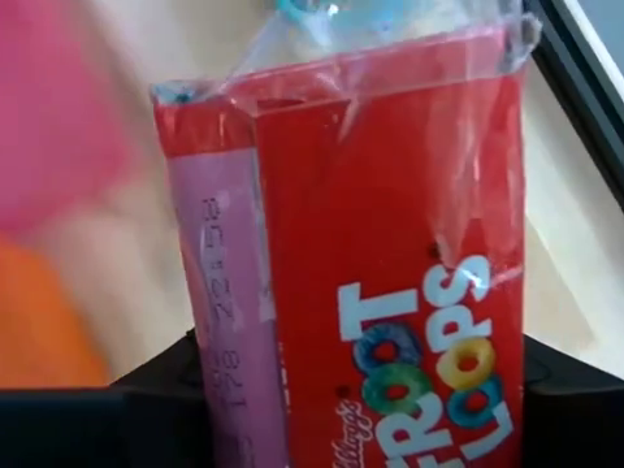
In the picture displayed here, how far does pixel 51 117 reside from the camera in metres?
0.267

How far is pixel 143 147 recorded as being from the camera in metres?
0.266

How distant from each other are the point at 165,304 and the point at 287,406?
0.222 m

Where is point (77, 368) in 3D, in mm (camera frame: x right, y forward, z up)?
(-144, 256, -82)

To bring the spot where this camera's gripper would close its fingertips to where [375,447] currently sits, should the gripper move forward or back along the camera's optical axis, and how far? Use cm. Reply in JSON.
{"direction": "back", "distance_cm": 5.2}

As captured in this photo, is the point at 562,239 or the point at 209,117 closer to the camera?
the point at 209,117

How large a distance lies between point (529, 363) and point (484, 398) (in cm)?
1.3

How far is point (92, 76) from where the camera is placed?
0.882 ft

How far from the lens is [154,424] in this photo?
41 mm

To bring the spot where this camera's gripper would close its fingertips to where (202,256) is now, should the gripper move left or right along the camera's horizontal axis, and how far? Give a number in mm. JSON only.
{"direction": "left", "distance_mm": 24}

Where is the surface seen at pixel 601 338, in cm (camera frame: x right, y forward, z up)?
(17.3, 25.4, -6.3)

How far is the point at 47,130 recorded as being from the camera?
0.267 metres

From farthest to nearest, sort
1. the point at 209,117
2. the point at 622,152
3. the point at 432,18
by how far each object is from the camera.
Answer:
the point at 432,18, the point at 622,152, the point at 209,117

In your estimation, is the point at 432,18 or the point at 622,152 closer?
the point at 622,152

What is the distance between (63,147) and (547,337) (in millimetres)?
323

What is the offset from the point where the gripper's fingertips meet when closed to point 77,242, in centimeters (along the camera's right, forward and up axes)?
(-15.7, 15.4, 1.3)

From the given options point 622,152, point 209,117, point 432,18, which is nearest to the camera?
point 209,117

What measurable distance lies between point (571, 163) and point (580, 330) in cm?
10.2

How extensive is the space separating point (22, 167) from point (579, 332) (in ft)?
1.180

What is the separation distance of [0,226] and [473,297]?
30.1 cm

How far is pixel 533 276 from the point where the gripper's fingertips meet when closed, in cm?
19.3

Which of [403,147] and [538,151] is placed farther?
[538,151]

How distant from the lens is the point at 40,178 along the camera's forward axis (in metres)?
0.265

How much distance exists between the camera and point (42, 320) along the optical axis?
258 mm

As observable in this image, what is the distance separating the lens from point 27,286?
0.260 m

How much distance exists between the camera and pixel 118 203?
26.4 cm

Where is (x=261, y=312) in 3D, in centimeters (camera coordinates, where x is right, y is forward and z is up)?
(-0.6, 5.5, -1.0)
